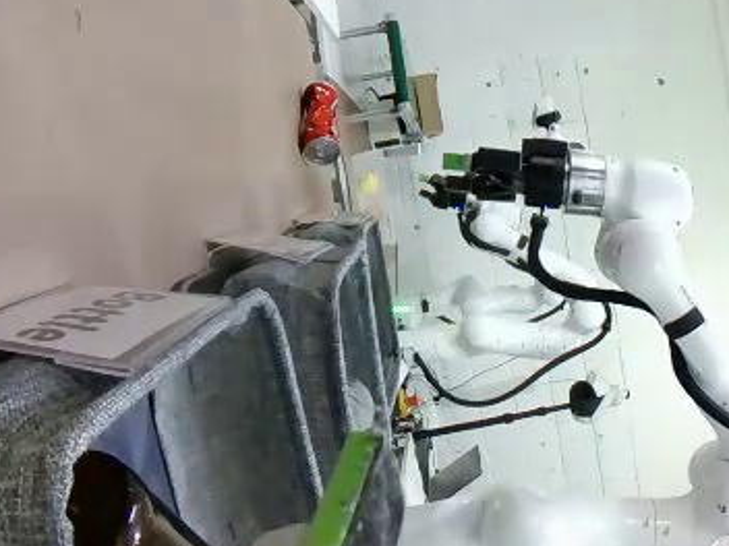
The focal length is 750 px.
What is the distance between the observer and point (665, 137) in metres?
3.510

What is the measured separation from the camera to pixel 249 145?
753 mm

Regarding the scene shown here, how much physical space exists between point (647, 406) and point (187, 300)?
3.596 metres

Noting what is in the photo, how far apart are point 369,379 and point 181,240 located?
310 millimetres

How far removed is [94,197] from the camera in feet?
1.317

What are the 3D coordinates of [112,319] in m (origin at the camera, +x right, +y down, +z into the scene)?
(-0.105, 0.020, 0.300)

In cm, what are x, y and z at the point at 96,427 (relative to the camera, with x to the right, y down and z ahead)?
(-7.5, 4.2, 19.6)

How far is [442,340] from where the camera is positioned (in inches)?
85.45

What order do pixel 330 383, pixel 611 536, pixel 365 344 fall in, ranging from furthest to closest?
pixel 611 536, pixel 365 344, pixel 330 383

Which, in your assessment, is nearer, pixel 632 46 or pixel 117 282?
pixel 117 282

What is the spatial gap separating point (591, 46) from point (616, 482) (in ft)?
7.381

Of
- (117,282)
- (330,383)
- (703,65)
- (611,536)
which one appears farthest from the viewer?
(703,65)

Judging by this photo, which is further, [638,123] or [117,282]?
[638,123]

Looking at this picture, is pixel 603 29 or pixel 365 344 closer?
pixel 365 344

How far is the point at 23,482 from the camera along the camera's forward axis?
17.3 cm

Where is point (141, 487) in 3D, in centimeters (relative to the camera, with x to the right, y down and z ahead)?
(-9.3, 8.8, 29.3)

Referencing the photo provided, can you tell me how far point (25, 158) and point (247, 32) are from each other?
1.667 feet

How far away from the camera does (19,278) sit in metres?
0.315

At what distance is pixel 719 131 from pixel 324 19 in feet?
9.069

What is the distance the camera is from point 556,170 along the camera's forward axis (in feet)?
3.185

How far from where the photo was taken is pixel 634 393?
3550 millimetres

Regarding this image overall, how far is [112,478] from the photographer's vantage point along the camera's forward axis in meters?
0.281

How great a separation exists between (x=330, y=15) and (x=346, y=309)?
3.123 feet
